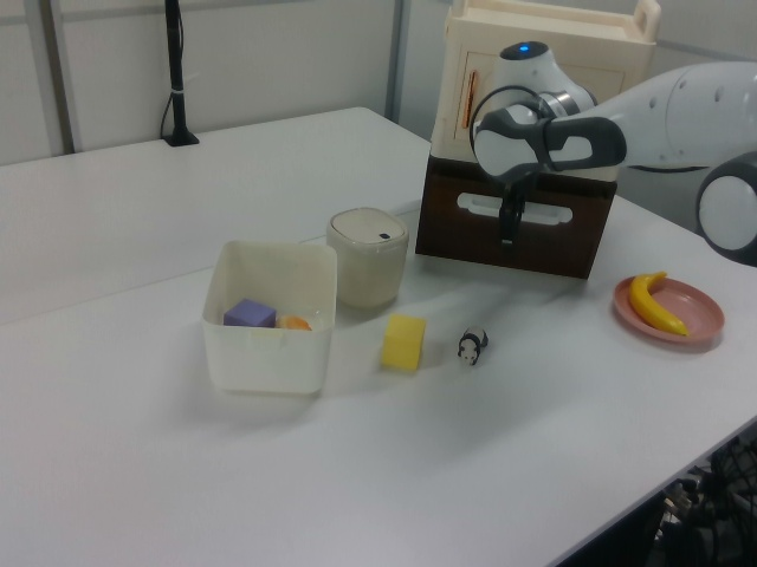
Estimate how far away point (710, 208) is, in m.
0.660
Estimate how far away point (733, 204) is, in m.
0.636
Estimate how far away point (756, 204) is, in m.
0.622
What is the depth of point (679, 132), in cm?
74.9
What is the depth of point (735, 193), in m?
0.636
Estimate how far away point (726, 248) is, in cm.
65.8
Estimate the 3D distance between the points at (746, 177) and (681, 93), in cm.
15.3
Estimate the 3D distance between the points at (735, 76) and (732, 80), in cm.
0.6
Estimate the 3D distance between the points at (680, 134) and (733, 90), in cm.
6.8
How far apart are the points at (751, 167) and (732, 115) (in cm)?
8.4
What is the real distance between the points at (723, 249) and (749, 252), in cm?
2.6
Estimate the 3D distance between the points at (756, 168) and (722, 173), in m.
0.033
